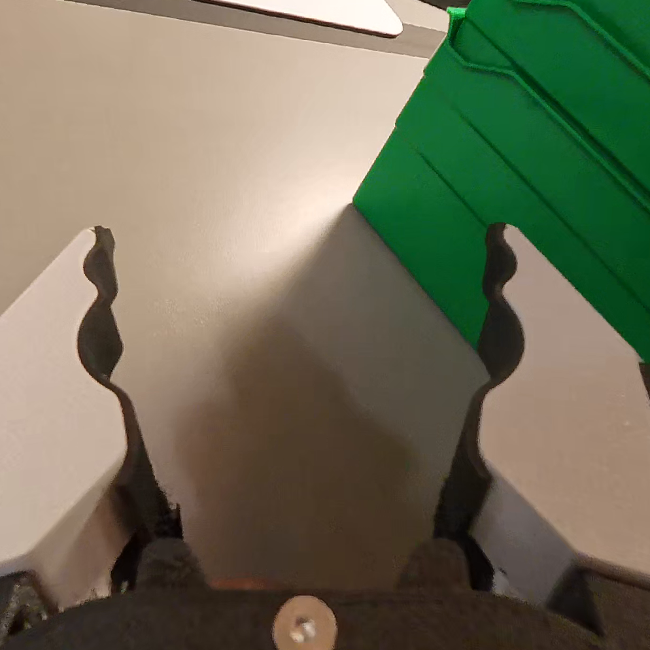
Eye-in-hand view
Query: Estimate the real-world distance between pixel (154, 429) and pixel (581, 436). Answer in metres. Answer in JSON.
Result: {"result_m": 0.12}
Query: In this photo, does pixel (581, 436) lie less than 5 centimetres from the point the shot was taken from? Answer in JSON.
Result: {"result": false}
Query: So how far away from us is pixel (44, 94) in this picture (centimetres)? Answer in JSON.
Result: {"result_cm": 21}
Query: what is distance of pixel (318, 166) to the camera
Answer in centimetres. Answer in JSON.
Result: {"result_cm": 27}
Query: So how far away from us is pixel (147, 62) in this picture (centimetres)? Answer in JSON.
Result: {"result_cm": 25}
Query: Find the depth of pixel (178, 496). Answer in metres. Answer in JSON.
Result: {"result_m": 0.16}
